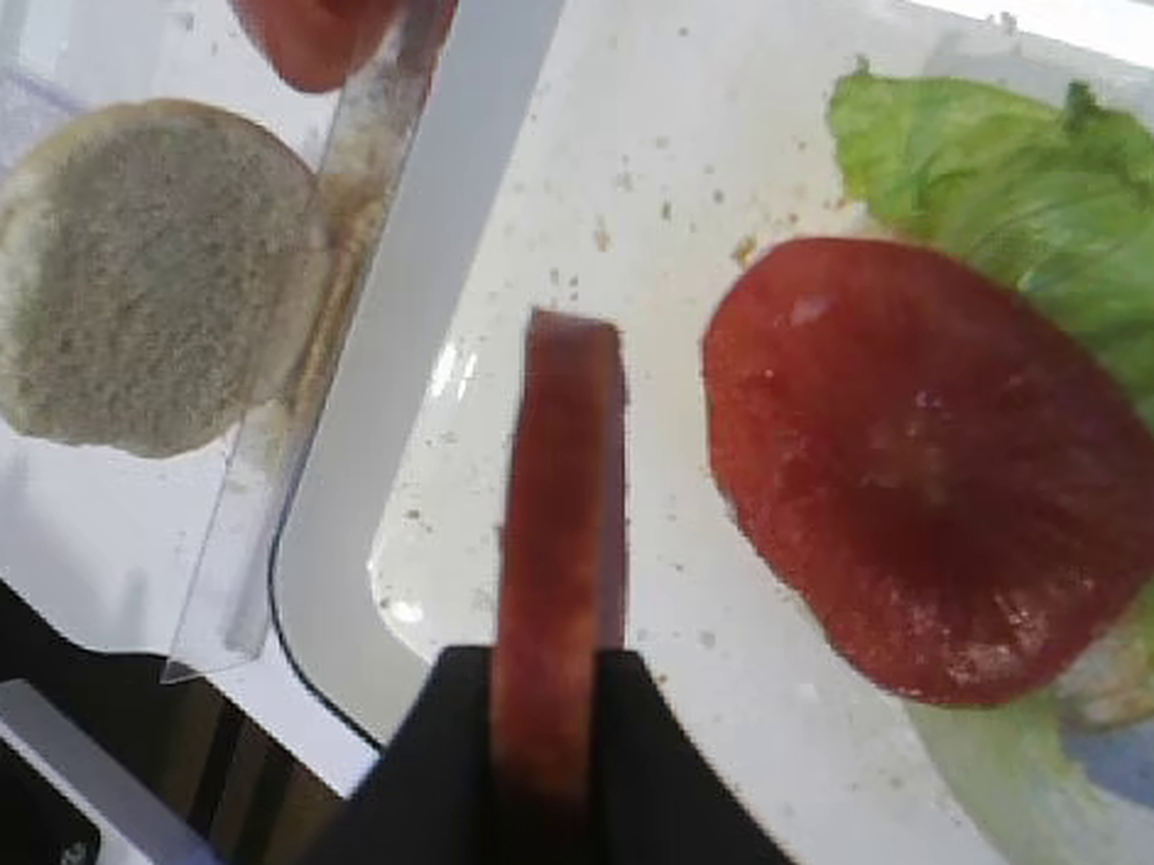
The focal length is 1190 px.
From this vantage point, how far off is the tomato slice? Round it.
~19 cm
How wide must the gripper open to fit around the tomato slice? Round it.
~8 cm
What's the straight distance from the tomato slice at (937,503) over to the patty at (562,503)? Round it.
~10 cm
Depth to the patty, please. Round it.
~10 cm
